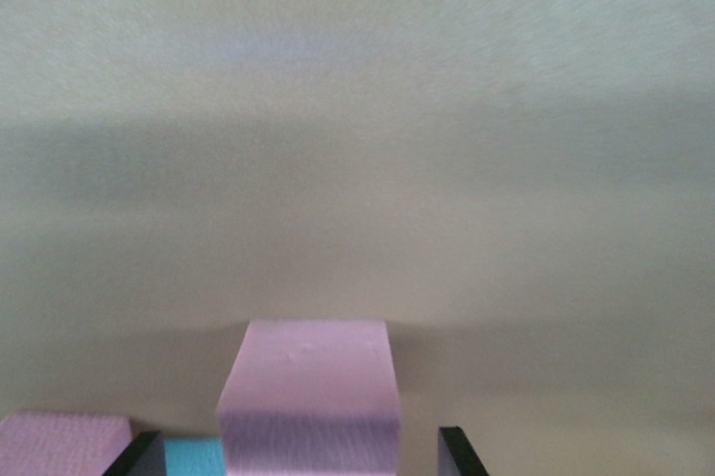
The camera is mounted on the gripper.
how much do i slide the jaws over and up or down so they're lined up on the pink block at pixel x=308, y=426
Give it in cm.
Right 0.3 cm, up 1.1 cm.

